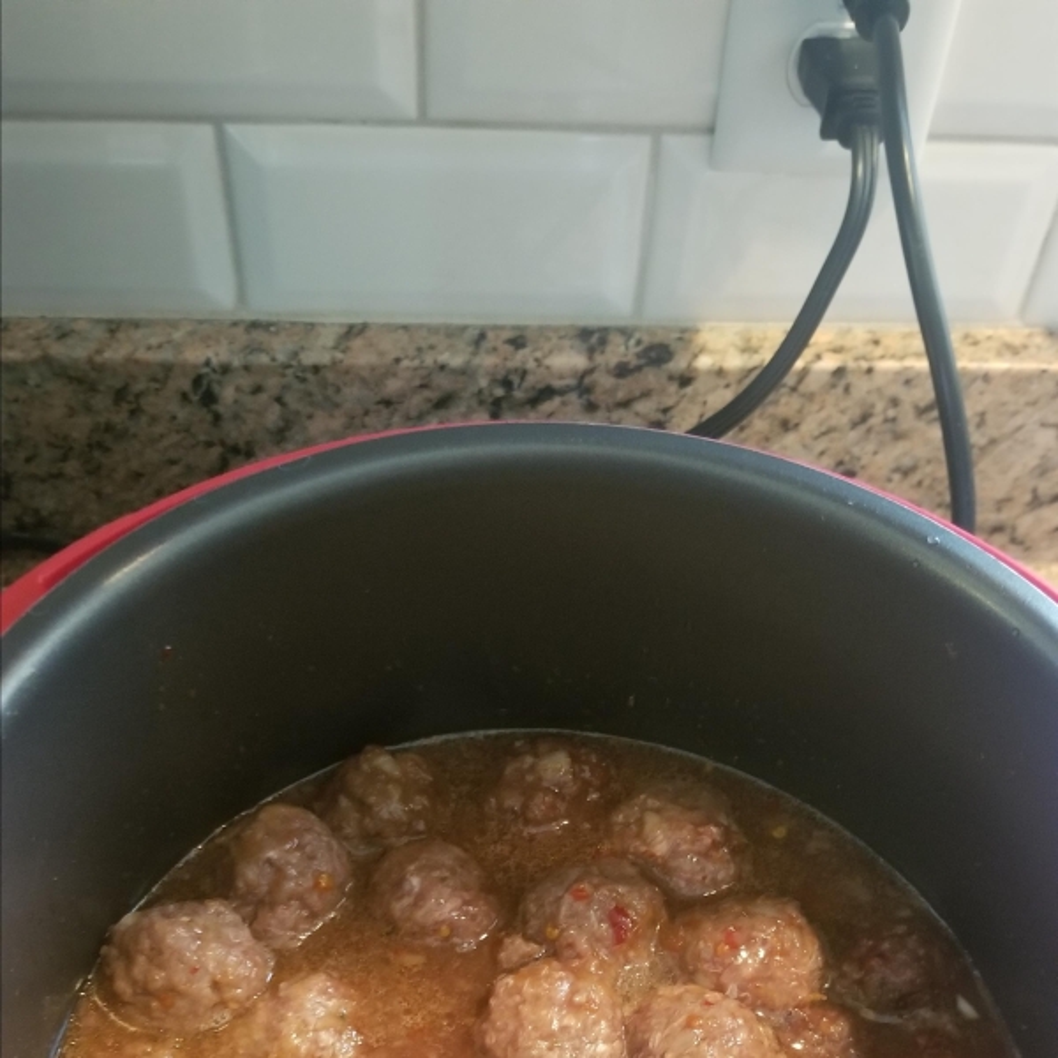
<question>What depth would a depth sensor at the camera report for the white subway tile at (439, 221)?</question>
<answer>Approx. 601 mm</answer>
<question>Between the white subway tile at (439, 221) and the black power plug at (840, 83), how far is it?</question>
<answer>Approx. 140 mm</answer>
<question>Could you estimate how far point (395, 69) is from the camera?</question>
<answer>Approx. 568 mm</answer>
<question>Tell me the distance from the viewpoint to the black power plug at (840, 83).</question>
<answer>Approx. 546 mm</answer>
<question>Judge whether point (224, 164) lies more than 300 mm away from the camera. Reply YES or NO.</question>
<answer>YES</answer>
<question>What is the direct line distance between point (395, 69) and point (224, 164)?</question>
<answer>Approx. 66 mm</answer>
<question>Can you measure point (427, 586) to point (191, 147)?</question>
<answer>Approx. 162 mm</answer>
